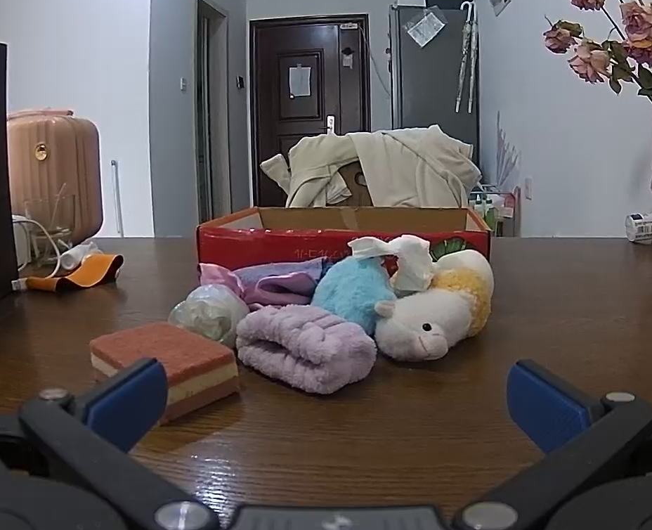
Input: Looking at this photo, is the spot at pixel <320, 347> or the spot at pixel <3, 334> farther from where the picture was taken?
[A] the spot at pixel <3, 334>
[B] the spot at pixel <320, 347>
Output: A
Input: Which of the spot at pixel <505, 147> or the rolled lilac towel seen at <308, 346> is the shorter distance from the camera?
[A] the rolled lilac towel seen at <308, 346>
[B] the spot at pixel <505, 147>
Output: A
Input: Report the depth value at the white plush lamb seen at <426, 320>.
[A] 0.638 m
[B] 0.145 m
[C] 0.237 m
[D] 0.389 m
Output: D
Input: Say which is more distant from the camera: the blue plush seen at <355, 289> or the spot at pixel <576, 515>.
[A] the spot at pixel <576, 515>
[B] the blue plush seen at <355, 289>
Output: B
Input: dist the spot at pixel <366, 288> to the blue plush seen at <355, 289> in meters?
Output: 0.009 m
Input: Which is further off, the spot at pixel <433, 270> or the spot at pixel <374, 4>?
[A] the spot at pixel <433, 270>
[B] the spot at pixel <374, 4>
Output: B
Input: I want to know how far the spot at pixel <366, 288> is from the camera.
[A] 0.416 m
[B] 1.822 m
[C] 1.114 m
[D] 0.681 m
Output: A
